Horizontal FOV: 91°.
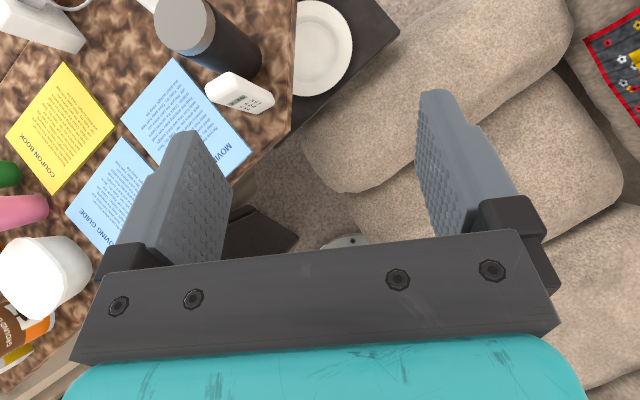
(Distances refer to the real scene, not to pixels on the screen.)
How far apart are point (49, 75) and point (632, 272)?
1.45 metres

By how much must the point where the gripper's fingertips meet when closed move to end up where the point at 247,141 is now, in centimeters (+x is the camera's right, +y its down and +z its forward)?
(-12.7, -8.4, 43.3)

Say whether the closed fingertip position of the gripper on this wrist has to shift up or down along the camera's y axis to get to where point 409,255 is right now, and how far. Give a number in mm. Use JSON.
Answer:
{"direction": "down", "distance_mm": 33}

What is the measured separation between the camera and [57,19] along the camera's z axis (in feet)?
1.83

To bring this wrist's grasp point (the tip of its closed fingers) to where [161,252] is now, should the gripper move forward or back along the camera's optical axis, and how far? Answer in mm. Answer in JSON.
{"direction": "back", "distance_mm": 39}

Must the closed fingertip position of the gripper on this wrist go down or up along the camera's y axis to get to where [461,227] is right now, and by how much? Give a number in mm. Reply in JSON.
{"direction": "down", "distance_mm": 29}

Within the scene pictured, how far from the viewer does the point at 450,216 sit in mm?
90

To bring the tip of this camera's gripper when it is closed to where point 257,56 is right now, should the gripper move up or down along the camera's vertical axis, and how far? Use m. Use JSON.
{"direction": "up", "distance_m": 0.215}

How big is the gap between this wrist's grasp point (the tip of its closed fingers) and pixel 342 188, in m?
0.77

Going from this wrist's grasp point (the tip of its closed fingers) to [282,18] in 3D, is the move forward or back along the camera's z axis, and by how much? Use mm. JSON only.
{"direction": "forward", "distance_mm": 389}

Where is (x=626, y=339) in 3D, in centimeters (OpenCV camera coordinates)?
(83.8, 38.1, 85.8)

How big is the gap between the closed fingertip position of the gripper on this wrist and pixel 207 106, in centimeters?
49.3

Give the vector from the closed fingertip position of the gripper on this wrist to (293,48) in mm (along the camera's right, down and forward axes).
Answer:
(-43, -242, 416)

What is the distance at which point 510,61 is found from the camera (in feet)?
2.41

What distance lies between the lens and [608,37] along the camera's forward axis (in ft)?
2.19

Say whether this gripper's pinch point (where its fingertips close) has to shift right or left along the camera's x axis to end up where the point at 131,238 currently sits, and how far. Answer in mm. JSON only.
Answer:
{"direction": "left", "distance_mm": 51}

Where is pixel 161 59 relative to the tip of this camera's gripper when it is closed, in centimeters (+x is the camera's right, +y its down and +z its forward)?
(-28.6, -23.4, 44.2)

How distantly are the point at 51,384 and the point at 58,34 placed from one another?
1160 mm

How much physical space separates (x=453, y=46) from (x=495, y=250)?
824 millimetres

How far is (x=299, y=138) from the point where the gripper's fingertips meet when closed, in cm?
134.5
